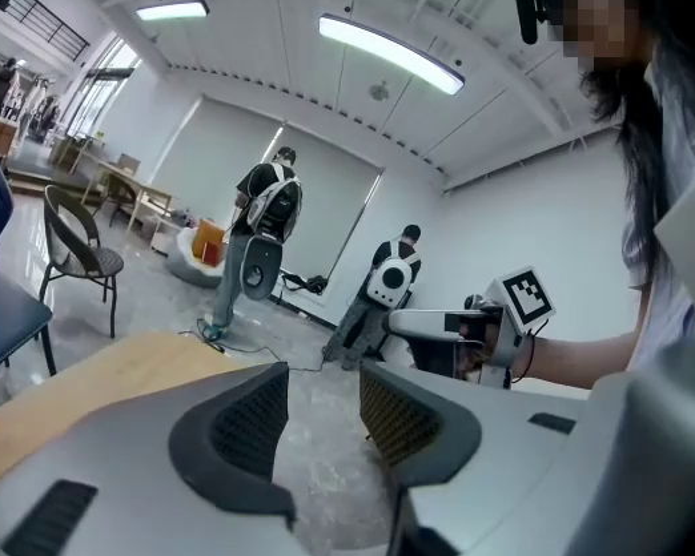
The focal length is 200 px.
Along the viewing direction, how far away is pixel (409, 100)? 170.7 centimetres.
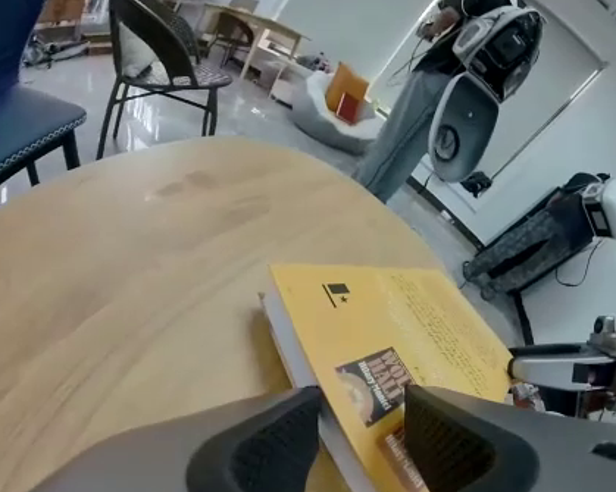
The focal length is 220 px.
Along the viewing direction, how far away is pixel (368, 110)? 208.9 centimetres.
